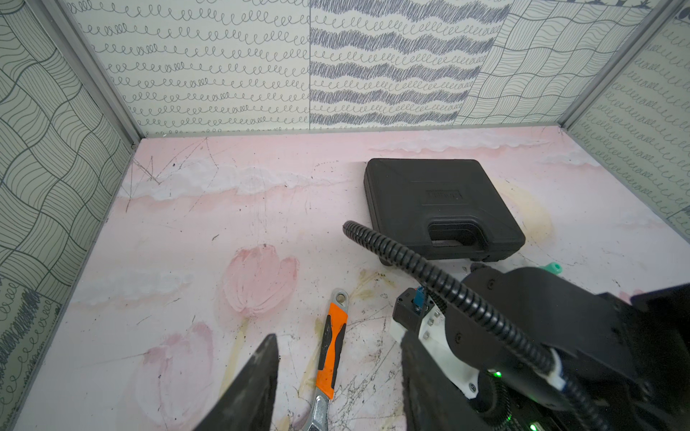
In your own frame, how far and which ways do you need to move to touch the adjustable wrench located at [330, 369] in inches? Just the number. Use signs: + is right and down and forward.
[-0.5, +8.2, +4.7]

